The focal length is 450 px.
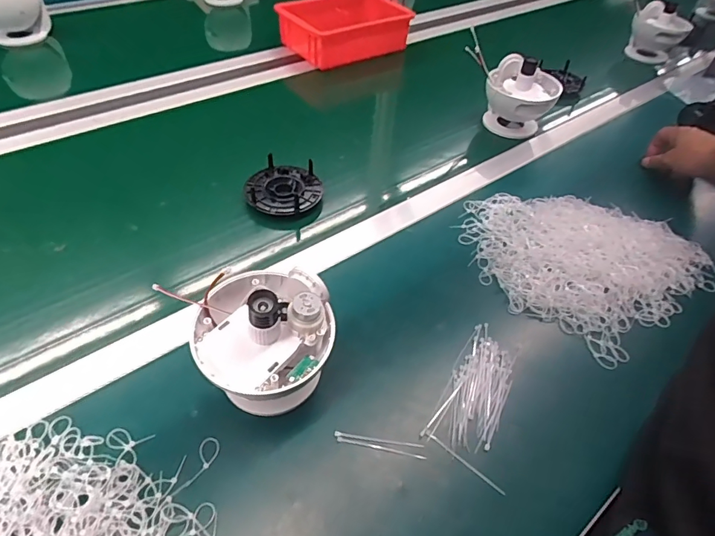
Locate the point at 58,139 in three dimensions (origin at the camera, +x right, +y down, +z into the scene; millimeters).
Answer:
(-437, -189, 651)

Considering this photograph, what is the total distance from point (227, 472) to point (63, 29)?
43.29 inches

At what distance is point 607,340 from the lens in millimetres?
477

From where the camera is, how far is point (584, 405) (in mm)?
428

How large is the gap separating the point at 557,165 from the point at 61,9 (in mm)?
1083

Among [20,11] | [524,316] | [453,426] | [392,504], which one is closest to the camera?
[392,504]

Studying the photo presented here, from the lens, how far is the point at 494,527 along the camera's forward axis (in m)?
0.358

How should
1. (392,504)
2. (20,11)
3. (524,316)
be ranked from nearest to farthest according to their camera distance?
(392,504)
(524,316)
(20,11)

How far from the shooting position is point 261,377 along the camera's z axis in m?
0.356

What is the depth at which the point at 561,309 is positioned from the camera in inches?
19.44

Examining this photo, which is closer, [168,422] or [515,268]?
[168,422]

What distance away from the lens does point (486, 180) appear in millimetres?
699

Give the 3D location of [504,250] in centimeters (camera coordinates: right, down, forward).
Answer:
(18.0, -2.1, 54.6)

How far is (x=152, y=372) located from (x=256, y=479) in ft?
0.480

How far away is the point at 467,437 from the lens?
40.0 centimetres

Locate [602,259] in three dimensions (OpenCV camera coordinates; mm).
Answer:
(290, -10, 527)

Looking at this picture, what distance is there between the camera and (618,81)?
1.005 m

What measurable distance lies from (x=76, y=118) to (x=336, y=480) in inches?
26.32

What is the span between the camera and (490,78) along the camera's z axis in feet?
2.400

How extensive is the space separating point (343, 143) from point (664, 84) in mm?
661

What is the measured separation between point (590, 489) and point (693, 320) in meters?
0.258

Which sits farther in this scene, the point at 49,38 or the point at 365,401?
the point at 49,38
